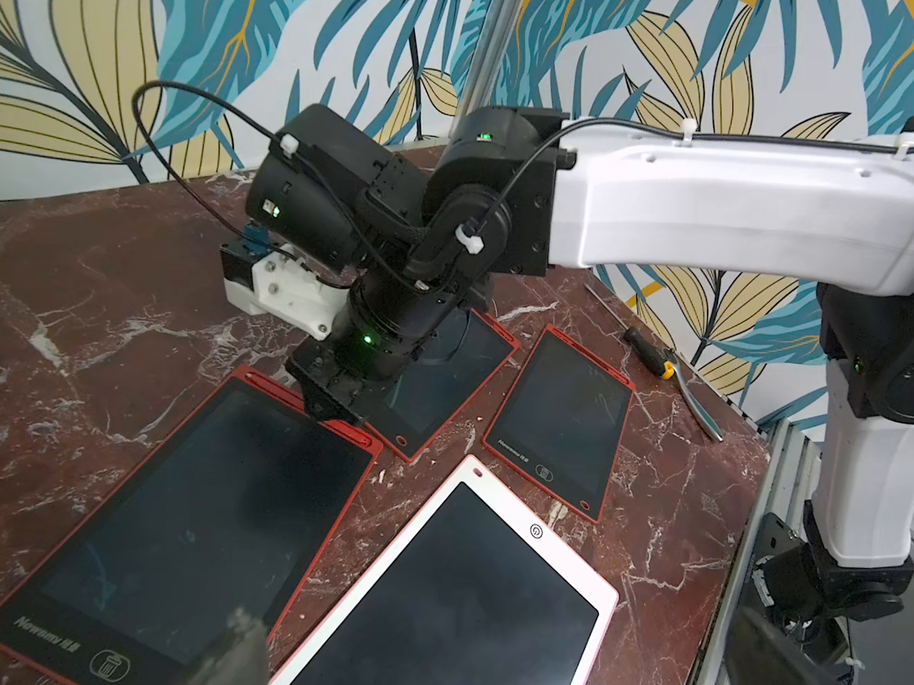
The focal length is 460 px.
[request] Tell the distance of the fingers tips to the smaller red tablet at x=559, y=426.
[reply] 44.1 cm
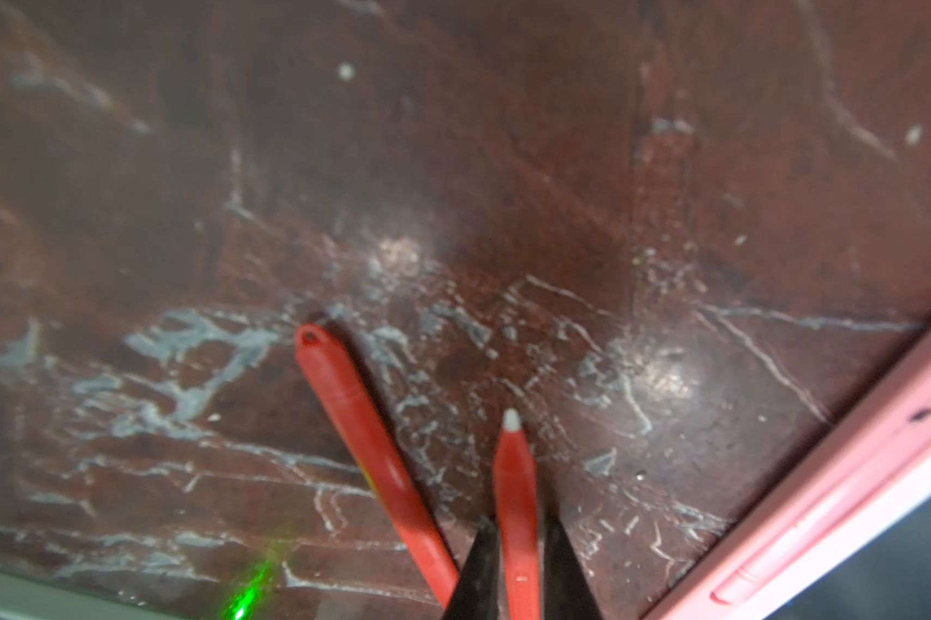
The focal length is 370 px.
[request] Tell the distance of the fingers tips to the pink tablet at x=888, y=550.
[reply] 8.8 cm
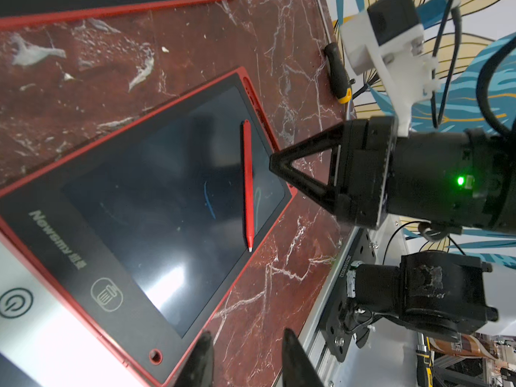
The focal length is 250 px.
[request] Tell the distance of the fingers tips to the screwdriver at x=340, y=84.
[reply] 40.0 cm
